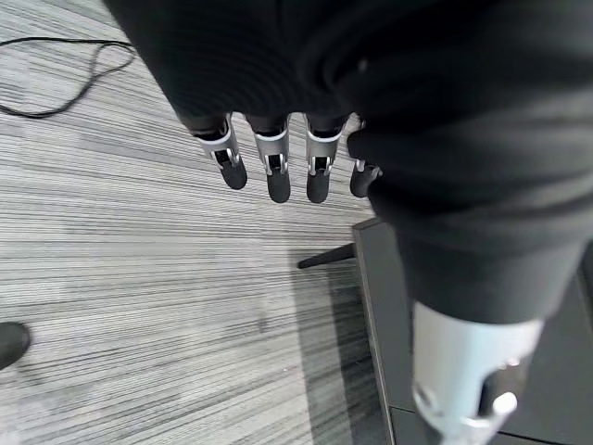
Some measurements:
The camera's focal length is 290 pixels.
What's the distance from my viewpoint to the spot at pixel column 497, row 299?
6.3 centimetres, roughly.
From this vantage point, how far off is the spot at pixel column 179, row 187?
Looks like 61.2 centimetres.
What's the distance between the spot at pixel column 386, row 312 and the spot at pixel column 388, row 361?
9.4 centimetres
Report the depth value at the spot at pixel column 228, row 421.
Roughly 60.0 centimetres from the viewpoint.
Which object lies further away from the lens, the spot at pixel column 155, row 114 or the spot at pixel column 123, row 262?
The more distant is the spot at pixel column 155, row 114.
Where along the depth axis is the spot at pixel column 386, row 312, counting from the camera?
Maybe 57.2 centimetres.
